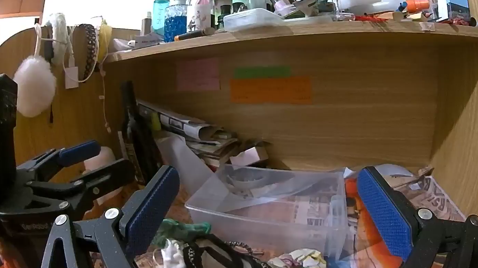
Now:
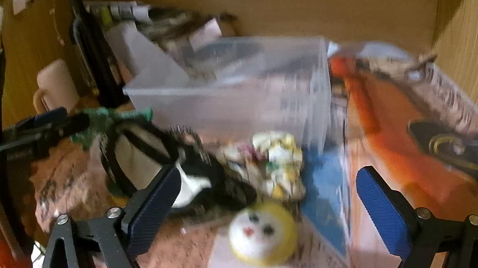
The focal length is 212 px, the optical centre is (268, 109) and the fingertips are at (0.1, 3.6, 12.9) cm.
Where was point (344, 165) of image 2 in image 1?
out of view
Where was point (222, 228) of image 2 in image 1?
out of view
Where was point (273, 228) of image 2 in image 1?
out of view
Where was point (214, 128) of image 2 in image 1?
[256, 240]
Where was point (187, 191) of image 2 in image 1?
out of view
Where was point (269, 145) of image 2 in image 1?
[303, 258]
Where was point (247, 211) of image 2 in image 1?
out of view
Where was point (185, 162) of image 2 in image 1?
out of view
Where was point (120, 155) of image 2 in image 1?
[204, 263]
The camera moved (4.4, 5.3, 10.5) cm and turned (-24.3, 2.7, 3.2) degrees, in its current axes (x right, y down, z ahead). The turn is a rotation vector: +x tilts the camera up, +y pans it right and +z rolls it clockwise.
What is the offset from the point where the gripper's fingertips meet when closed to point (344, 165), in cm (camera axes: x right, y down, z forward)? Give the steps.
Match in image 1: out of view, so can't triangulate
Depth by eye ≈ 20.5 cm
Right of the camera ≈ 7.9 cm
Down from the camera ≈ 5.9 cm
Offset = (right, down, depth) − fingertips = (7.9, 5.9, 20.5) − (0.1, 3.6, 12.9) = (7.8, 2.3, 7.6) cm
If I closed now, would that point be between the fingertips? no
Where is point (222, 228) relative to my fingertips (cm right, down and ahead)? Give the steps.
Match in image 1: out of view, so can't triangulate
Depth by eye ≈ 15.6 cm
Right of the camera ≈ -3.9 cm
Down from the camera ≈ 10.1 cm
Offset = (right, down, depth) − fingertips = (-3.9, 10.1, 15.6) − (0.1, 3.6, 12.9) = (-4.0, 6.5, 2.7) cm
If I closed now, would that point be between the fingertips? no
